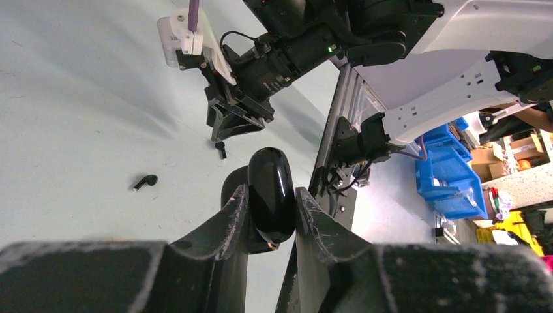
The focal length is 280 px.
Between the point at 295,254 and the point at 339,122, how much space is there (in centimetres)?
66.7

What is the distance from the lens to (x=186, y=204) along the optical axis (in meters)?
0.394

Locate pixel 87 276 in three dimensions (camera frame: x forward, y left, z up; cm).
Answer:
(3.2, 2.2, -1.4)

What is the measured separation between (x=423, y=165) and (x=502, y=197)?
3.175 m

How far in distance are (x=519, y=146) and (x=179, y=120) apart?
14.704 ft

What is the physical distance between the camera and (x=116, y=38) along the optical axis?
1.306 ft

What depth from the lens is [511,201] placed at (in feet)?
11.041

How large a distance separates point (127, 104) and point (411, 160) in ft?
2.723

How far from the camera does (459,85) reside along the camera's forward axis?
0.421 meters

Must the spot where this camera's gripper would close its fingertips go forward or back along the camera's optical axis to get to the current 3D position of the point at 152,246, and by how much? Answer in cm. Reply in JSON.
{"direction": "back", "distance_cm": 11.5}

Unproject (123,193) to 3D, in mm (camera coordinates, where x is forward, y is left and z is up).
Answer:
(346, 193, -45)

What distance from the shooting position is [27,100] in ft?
1.023

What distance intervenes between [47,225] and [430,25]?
42.8 centimetres

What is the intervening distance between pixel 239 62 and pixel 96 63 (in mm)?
210

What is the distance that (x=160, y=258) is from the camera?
0.108ft

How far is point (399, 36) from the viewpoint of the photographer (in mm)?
255

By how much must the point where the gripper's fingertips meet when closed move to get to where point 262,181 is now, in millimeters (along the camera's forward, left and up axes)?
(-9, 6, 7)

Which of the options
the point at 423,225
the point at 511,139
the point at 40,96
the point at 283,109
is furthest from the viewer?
the point at 511,139

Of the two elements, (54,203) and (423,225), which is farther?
(423,225)

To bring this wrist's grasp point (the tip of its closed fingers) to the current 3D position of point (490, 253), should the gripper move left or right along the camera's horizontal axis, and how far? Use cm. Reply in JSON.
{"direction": "right", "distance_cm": 2.7}

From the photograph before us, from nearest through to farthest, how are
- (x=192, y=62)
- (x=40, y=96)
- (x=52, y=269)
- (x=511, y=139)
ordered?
1. (x=52, y=269)
2. (x=192, y=62)
3. (x=40, y=96)
4. (x=511, y=139)

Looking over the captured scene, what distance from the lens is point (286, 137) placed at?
0.564m

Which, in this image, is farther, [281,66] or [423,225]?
[423,225]

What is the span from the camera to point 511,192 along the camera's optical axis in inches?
129.98

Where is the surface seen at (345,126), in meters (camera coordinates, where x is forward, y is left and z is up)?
(0.690, -0.164, 0.075)

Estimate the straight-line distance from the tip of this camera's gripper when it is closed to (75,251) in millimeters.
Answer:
118

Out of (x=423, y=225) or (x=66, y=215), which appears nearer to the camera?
(x=66, y=215)
